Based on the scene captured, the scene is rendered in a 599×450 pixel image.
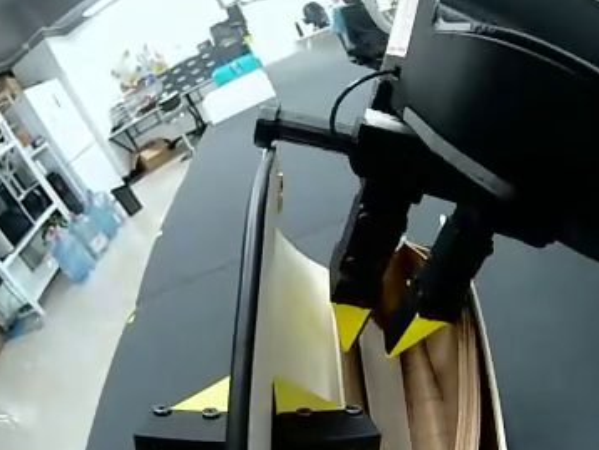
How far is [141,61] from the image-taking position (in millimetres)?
4904

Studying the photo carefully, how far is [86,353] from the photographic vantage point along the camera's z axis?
6.384 ft

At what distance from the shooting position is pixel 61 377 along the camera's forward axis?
183.0cm

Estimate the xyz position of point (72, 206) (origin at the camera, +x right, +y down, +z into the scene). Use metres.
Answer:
(-2.673, -0.265, 3.596)

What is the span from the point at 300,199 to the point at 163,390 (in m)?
0.383

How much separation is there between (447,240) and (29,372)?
120.39 inches

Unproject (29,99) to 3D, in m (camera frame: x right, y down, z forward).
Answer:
(-3.337, -1.697, 3.324)

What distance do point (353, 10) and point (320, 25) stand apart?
1216 millimetres

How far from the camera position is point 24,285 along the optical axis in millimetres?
2715

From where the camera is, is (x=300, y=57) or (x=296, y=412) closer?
(x=296, y=412)

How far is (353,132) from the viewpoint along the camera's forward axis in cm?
11.8

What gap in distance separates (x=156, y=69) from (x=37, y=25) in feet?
7.626

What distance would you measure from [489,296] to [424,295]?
0.194 m

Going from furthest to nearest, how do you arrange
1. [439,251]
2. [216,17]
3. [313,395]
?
1. [216,17]
2. [439,251]
3. [313,395]

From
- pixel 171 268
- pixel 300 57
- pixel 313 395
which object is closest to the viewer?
pixel 313 395

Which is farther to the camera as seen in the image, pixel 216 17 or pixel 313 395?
pixel 216 17

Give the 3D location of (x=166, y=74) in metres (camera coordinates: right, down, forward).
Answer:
(-1.959, -2.349, 4.811)

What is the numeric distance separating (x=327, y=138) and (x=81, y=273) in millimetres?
3360

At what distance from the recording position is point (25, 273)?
2.814 metres

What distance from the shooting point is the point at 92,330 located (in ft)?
7.033

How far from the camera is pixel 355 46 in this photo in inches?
151.02

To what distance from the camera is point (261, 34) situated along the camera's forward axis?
4944 millimetres

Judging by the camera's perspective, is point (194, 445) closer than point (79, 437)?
Yes
